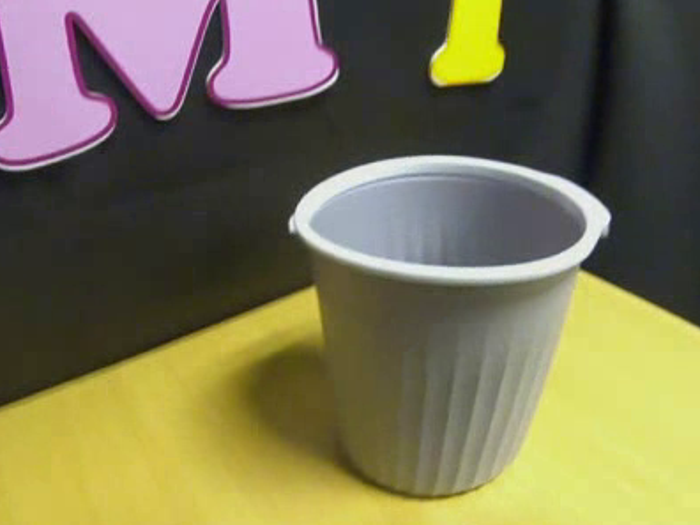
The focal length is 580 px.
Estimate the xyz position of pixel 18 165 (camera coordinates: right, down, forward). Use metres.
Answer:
(-0.258, -0.096, 0.391)

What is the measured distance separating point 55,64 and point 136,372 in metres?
0.397

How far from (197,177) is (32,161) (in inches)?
6.26

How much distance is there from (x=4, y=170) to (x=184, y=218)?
184 mm

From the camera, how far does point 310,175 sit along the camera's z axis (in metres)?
0.590

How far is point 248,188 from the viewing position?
55.4cm

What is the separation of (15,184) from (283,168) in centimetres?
26.5

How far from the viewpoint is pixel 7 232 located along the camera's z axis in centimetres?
41.7

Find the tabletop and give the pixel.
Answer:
(152,451)

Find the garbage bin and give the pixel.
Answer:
[448, 319]

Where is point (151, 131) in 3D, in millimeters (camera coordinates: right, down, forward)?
(-167, -133, 458)

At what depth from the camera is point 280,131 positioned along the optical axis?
1.785ft

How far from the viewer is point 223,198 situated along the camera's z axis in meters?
0.543

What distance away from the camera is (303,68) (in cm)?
51.8

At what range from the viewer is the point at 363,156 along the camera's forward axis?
62.0 cm

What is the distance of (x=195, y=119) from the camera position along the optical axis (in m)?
0.480
